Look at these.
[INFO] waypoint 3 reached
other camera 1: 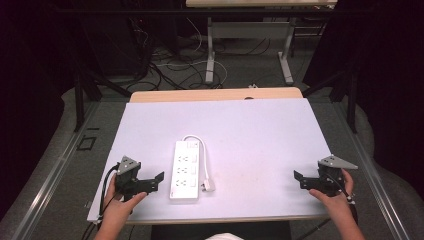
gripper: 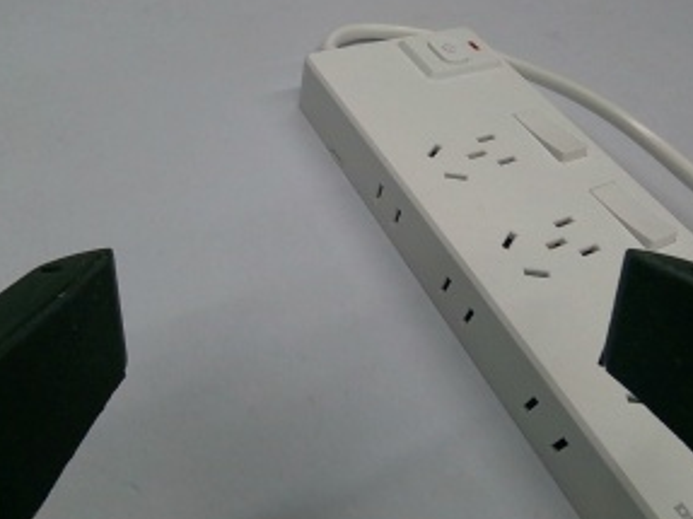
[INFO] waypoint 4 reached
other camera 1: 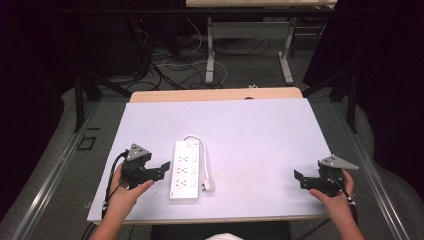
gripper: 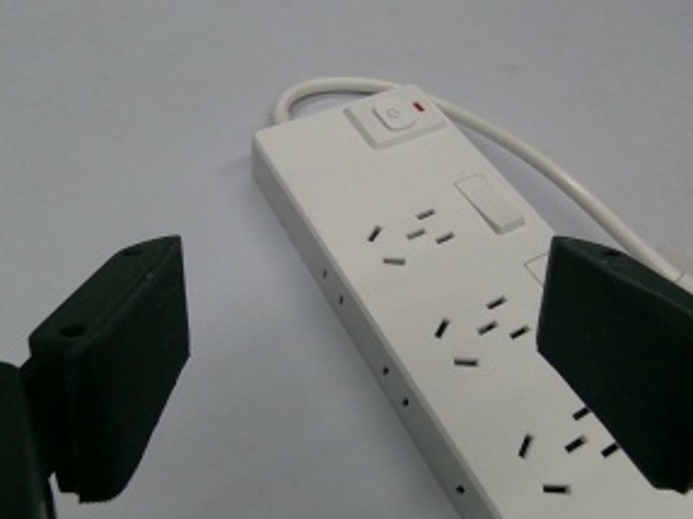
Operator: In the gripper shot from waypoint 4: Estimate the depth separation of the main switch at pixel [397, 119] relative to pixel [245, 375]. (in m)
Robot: 0.043 m
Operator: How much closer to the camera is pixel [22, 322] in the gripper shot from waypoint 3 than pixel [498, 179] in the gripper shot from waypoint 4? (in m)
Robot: 0.154 m
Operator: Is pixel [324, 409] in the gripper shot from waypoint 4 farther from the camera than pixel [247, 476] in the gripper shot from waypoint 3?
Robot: yes
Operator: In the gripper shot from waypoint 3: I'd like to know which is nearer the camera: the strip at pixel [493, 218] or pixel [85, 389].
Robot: pixel [85, 389]
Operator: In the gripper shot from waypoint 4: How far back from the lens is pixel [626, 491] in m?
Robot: 0.153 m
